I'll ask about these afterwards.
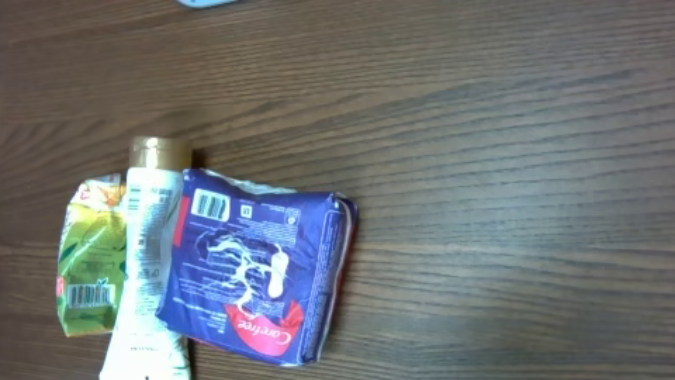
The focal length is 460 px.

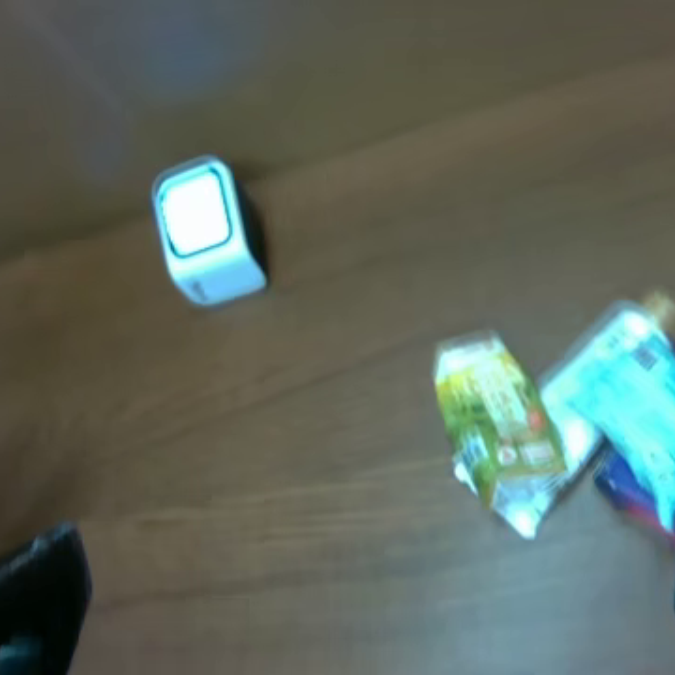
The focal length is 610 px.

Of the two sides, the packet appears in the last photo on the right.
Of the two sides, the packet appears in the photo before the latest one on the left.
